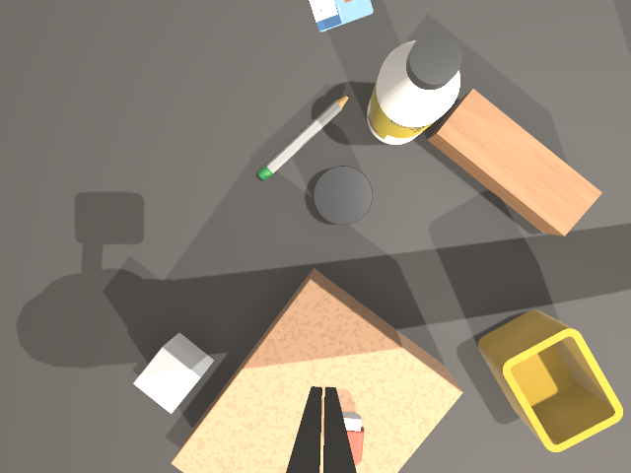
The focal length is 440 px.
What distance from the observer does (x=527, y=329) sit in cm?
39.5

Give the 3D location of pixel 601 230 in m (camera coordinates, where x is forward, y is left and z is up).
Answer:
(0.418, -0.273, 0.006)

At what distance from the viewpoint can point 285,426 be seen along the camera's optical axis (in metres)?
0.38

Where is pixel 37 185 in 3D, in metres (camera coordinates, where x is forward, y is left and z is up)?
(0.440, 0.279, 0.051)

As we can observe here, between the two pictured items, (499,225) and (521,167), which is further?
(499,225)

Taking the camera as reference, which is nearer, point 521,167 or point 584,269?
point 521,167

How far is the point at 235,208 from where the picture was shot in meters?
0.43

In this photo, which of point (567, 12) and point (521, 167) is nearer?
point (521, 167)

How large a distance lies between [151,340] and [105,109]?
0.770ft

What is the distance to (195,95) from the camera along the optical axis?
1.396ft

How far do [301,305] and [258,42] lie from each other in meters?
0.25

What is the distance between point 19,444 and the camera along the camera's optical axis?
0.46 m

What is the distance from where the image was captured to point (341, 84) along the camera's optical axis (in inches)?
16.47

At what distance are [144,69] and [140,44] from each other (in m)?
0.02

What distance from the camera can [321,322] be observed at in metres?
0.38

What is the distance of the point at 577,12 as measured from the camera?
0.40 m

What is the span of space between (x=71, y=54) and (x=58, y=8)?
4.5cm
